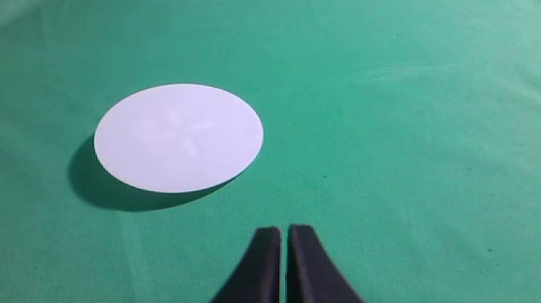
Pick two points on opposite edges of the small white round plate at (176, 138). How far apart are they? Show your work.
True size ≈ 11.6 cm
Edges: (94, 138), (262, 138)
Size in pixels = 262 - 94 = 168 px
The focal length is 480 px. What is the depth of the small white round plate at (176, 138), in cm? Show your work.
Depth = focal length · true size / size in pixels = 480 · 11.6 / 168 = 33.1 cm
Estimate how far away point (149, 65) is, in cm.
43.4
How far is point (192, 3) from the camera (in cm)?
53.2
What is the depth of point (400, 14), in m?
0.48
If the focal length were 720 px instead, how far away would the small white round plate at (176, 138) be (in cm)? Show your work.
Depth = focal length · true size / size in pixels = 720 · 11.6 / 168 = 49.7 cm
